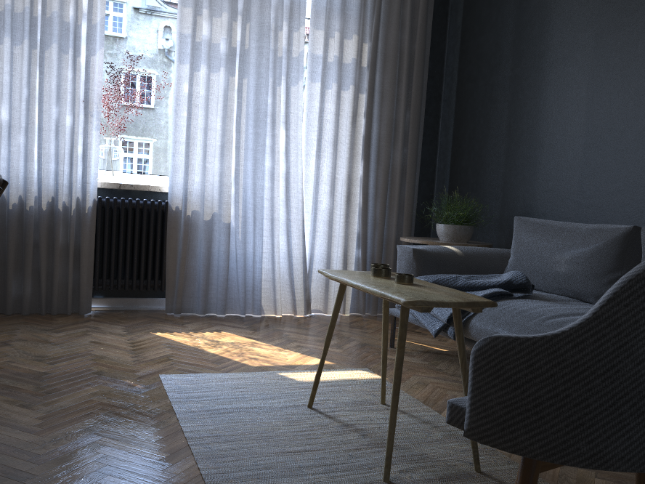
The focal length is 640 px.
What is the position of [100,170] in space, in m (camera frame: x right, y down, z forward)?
(-1.43, -0.46, 4.17)

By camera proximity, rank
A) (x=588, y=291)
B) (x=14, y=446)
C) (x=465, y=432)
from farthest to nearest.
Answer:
(x=588, y=291), (x=14, y=446), (x=465, y=432)

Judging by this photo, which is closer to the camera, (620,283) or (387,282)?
(620,283)

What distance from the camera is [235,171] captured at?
168 inches

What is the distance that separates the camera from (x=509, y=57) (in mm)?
4256

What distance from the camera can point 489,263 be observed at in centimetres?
366

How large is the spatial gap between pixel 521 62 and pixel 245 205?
2.01 metres

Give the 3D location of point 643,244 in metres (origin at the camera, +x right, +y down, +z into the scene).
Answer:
(1.38, 0.01, 2.76)

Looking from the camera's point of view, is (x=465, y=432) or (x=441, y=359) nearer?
(x=465, y=432)

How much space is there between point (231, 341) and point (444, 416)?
144 cm

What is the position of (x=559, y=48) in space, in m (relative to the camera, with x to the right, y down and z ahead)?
(1.40, -1.14, 3.81)

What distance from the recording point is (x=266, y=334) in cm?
381

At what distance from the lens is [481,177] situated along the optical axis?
449cm

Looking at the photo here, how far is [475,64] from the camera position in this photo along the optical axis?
15.2ft

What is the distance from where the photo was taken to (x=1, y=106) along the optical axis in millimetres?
3766

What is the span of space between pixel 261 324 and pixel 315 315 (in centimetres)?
56

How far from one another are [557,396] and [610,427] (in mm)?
104

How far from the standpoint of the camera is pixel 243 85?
4245 mm

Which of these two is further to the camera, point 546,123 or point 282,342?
point 546,123

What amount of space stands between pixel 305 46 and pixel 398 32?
70 cm

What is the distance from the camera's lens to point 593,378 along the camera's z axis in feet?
3.74

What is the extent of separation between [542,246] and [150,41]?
9.60 ft

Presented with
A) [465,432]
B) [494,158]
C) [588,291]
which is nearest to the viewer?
[465,432]
